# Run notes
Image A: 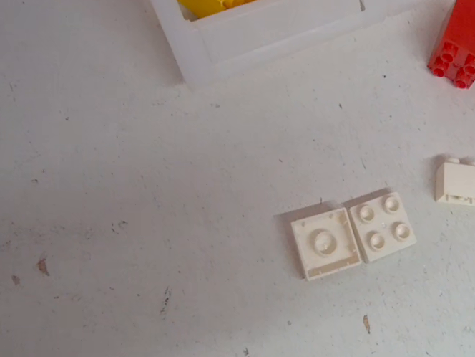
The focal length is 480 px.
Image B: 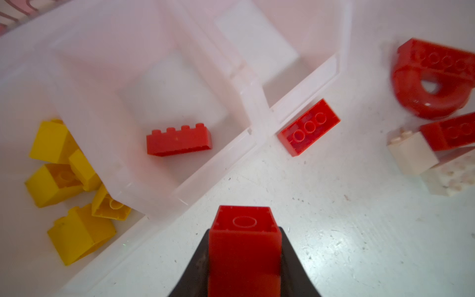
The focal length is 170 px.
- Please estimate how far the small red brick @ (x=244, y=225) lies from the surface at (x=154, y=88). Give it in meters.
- Straight-line distance, the small red brick @ (x=244, y=225) to the surface at (x=154, y=88): 0.203 m.
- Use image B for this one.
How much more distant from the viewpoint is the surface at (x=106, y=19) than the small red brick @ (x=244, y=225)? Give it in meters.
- The surface at (x=106, y=19) sits deeper in the scene than the small red brick @ (x=244, y=225), by 0.066 m.
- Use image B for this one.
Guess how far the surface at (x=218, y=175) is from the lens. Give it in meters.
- Seen from the camera, the surface at (x=218, y=175) lies at a depth of 0.167 m.
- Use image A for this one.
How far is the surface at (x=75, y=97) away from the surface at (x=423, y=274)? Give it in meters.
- The real-world distance between the surface at (x=75, y=97) and the surface at (x=423, y=274) is approximately 0.212 m.
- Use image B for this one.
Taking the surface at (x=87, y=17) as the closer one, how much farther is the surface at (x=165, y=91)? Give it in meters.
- Subtracting the depth of the surface at (x=87, y=17) from that of the surface at (x=165, y=91) gives 0.068 m.
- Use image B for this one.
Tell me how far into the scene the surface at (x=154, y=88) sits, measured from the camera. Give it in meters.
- The surface at (x=154, y=88) has a depth from the camera of 0.214 m.
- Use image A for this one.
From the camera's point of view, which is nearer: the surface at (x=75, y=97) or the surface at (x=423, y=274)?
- Between the surface at (x=75, y=97) and the surface at (x=423, y=274), the lens is nearest to the surface at (x=423, y=274).
